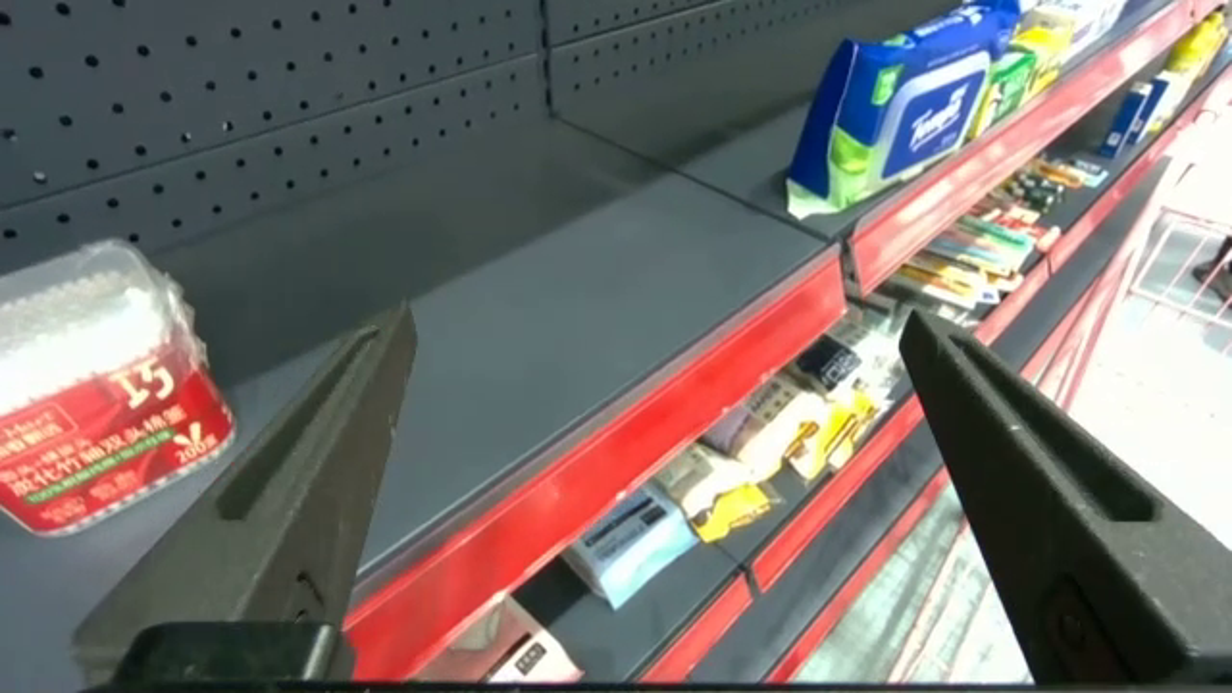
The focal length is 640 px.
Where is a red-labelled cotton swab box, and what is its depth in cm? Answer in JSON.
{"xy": [97, 414], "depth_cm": 25.7}
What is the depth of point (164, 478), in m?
0.291
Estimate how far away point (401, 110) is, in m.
0.499
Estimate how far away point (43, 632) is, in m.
0.249
